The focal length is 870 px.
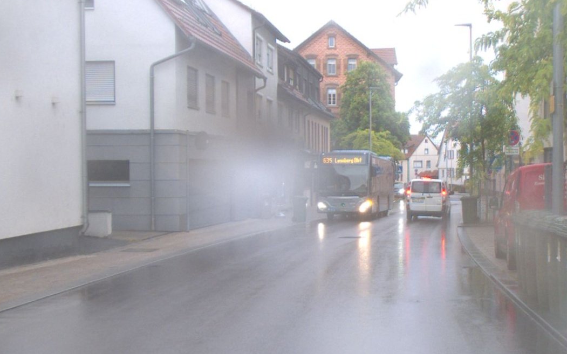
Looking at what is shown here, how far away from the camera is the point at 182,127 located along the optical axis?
27235mm

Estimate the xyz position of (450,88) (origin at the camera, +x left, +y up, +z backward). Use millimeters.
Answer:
(-6691, 3407, -34552)

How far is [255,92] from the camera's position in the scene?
38600 millimetres

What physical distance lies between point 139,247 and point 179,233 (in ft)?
15.3

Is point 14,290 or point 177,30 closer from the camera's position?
point 14,290

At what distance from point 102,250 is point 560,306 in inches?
542

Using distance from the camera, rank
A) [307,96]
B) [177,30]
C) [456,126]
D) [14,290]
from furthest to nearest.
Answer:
[307,96] > [456,126] > [177,30] > [14,290]

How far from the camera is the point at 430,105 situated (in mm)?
33934

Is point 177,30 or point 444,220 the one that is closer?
point 177,30

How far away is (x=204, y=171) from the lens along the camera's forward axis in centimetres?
3017

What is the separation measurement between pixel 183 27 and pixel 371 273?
13.6 meters

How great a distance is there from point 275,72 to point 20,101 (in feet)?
97.6

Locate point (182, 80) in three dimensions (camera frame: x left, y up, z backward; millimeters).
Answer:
(3094, 2834, -27200)

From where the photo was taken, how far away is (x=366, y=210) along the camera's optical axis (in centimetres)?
3899

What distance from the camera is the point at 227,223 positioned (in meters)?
33.2

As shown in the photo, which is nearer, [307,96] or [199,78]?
[199,78]

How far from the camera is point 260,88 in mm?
38584

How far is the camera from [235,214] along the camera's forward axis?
114 feet

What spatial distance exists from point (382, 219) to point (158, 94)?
1538 centimetres

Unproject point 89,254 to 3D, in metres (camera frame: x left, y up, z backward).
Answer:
(4.37, -1.67, -20.23)

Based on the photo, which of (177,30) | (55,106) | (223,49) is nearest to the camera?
(55,106)

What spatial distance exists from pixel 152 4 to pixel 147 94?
8.51ft

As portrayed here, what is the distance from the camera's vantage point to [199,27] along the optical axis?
1165 inches
